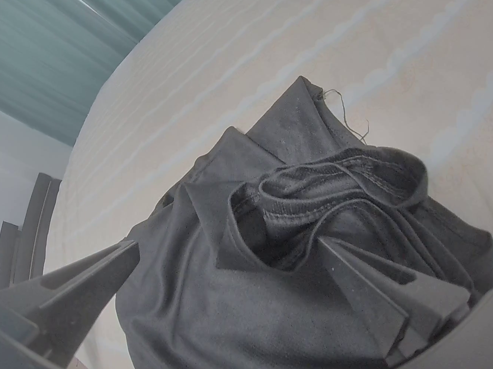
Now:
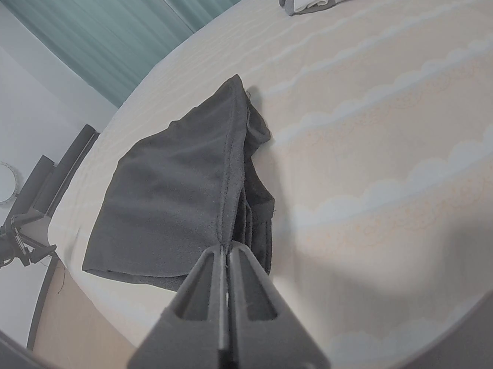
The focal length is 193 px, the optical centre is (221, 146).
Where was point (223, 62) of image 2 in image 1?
[225, 59]
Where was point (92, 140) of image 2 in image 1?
[52, 190]
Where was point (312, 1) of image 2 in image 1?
out of view
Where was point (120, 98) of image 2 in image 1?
[69, 133]
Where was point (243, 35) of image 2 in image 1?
[232, 23]
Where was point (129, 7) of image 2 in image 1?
[59, 30]
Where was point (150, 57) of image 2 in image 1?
[92, 81]
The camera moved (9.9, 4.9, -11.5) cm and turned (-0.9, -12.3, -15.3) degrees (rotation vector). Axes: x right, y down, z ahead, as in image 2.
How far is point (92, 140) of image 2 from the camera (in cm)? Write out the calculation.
Match in image 1: (52, 190)
Lens distortion: too large to triangulate
Depth by eye ≈ 217.3 cm
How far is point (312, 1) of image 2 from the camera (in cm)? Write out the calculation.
Match in image 1: out of view, so can't triangulate
Depth by eye ≈ 25.8 cm
